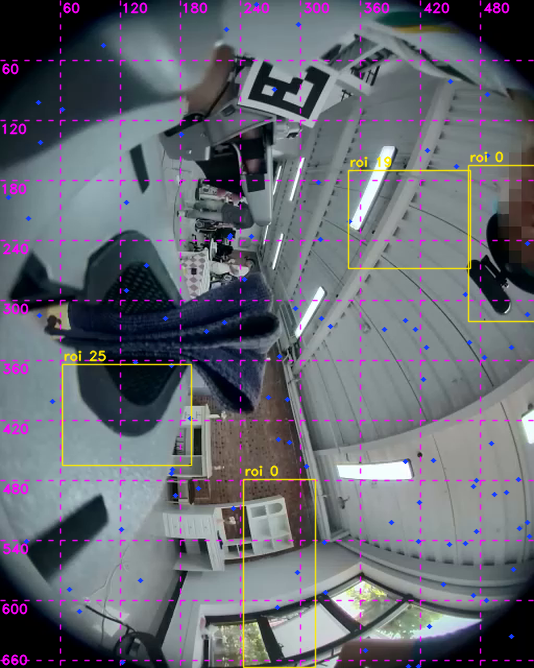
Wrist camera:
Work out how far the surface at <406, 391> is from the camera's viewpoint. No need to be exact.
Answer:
1.4 m
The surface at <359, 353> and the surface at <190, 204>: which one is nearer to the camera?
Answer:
the surface at <359, 353>
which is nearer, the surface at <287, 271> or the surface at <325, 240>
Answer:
the surface at <325, 240>
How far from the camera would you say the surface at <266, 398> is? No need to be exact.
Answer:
3.5 m
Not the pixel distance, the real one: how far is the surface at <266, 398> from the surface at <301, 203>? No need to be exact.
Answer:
5.4 m
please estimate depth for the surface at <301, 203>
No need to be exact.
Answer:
3.8 m
